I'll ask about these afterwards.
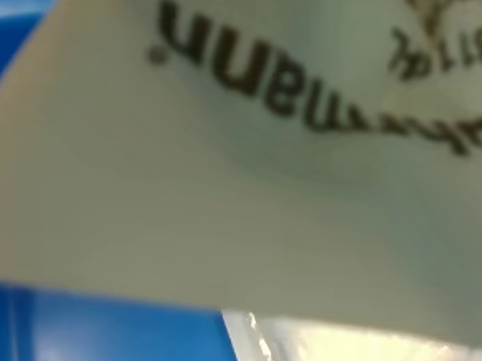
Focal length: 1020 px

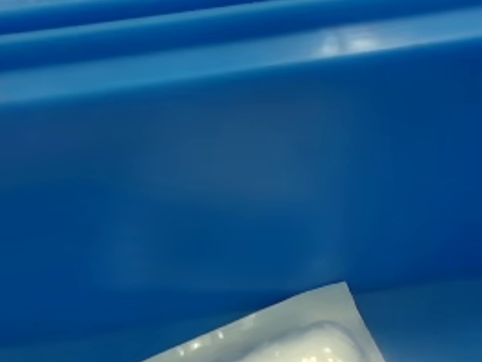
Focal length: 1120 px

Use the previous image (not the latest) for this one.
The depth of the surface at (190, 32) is 8.6 centimeters.
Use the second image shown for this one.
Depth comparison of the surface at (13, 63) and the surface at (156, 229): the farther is the surface at (156, 229).
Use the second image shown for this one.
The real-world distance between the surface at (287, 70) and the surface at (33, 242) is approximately 7.8 centimeters.
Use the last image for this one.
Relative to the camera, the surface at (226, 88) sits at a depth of 22.2 centimeters.
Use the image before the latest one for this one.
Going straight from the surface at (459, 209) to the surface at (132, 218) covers 2.9 centimeters.
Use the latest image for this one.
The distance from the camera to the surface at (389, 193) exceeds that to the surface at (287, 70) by 5.3 centimeters.
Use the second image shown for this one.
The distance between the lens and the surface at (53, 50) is 21.5 centimeters.
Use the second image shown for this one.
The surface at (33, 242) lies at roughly 26.0 centimeters from the camera.
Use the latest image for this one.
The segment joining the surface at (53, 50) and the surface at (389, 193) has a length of 9.7 centimeters.
